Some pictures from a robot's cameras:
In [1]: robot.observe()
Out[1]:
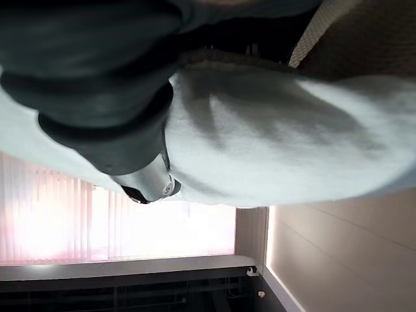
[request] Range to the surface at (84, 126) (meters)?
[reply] 0.081 m
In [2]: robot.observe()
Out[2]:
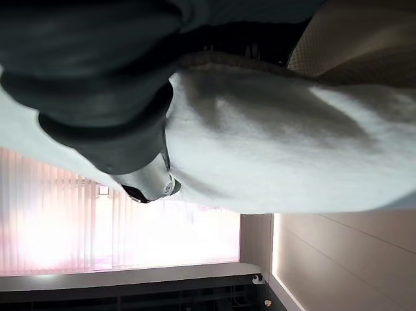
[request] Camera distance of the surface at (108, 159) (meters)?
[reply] 0.103 m
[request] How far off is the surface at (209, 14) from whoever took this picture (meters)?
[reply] 0.081 m
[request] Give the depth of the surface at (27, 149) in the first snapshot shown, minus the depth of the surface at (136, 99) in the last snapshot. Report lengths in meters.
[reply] 0.076 m
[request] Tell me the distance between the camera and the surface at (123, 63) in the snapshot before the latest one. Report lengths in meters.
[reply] 0.061 m
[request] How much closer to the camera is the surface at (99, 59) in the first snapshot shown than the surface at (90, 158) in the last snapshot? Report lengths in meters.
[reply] 0.046 m
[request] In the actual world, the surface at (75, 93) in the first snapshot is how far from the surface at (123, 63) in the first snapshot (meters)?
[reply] 0.019 m
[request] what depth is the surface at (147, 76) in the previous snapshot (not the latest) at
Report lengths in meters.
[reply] 0.068 m
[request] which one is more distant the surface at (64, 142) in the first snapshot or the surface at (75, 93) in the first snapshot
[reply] The surface at (64, 142) in the first snapshot
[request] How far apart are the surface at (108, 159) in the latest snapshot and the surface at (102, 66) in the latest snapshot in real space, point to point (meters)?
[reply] 0.052 m
